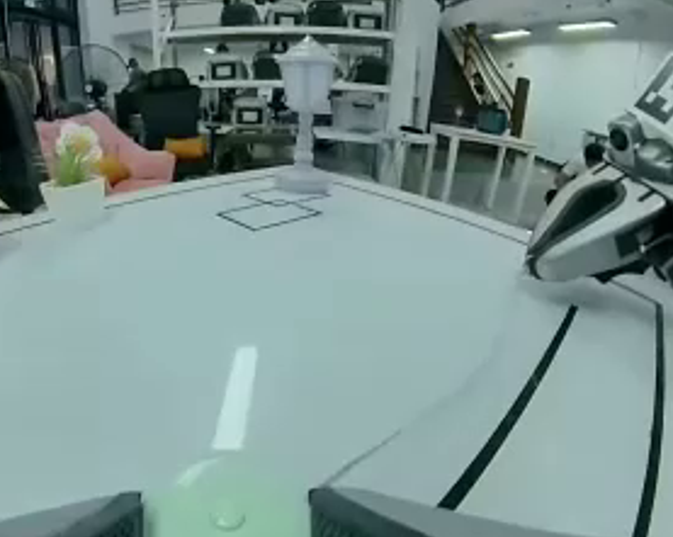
What's the depth of the tape measure at [229, 535] in this frame in mm? Digits only.
=> 81
What's the depth of the point at [297, 171] in this frame in mm? Digits only.
=> 496
What's the depth of the point at [178, 263] in this frame in mm? Digits only.
=> 270
What's the depth of the point at [521, 103] in this frame in mm? Digits only.
=> 5487
